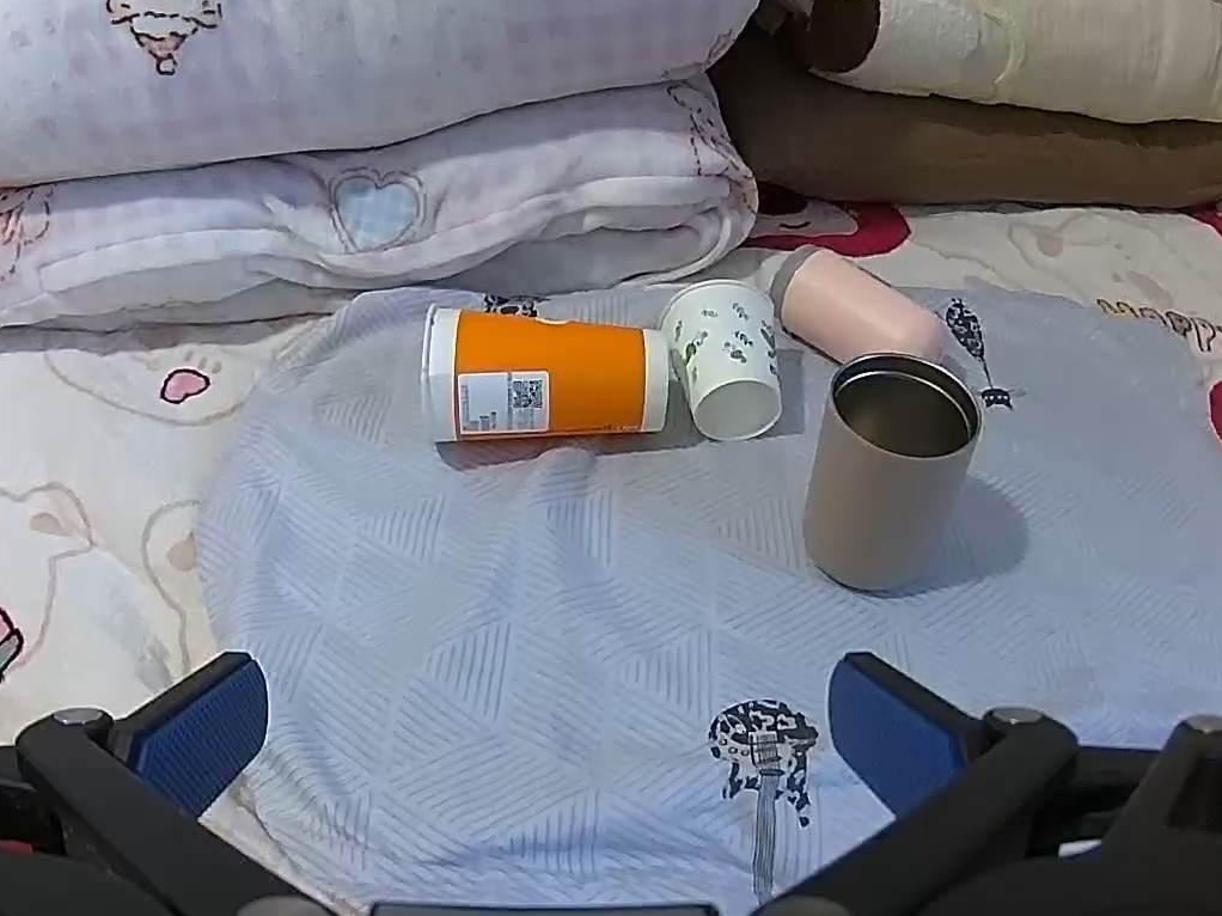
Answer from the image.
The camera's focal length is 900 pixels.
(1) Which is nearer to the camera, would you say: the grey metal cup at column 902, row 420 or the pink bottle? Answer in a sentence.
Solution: The nearer one is the grey metal cup.
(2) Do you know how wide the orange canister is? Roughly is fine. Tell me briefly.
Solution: Just about 65 millimeters.
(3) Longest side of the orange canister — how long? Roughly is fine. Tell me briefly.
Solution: 135 millimeters.
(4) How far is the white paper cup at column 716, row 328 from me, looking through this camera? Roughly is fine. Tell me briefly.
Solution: Estimated at 515 millimeters.
